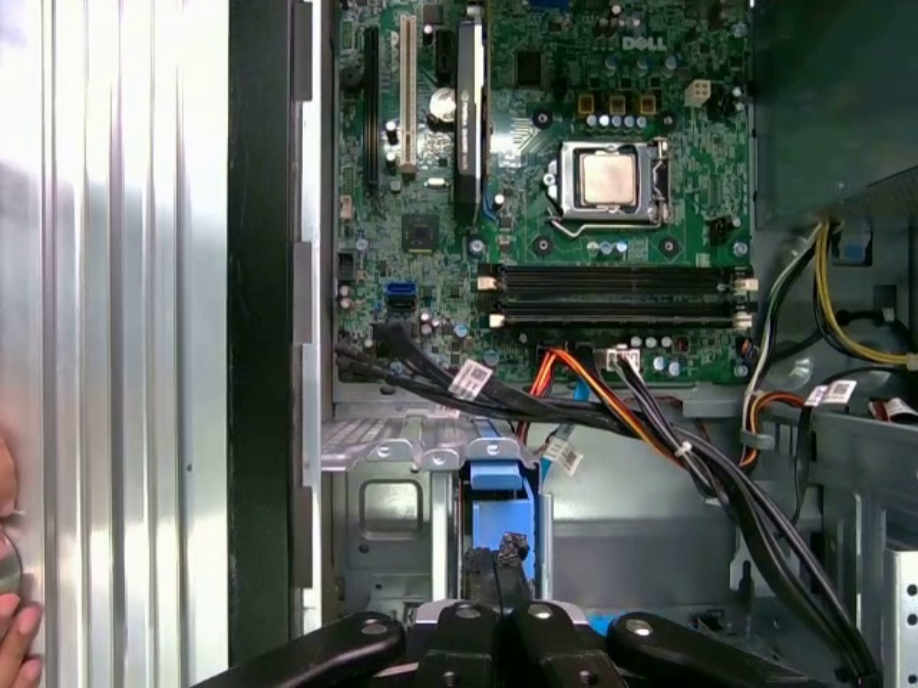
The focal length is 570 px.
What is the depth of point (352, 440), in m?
0.233
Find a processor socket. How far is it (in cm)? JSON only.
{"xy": [604, 182], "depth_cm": 33.0}
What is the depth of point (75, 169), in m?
0.338
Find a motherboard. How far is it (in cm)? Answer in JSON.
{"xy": [542, 154], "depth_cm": 33.3}
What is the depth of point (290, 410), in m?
0.171
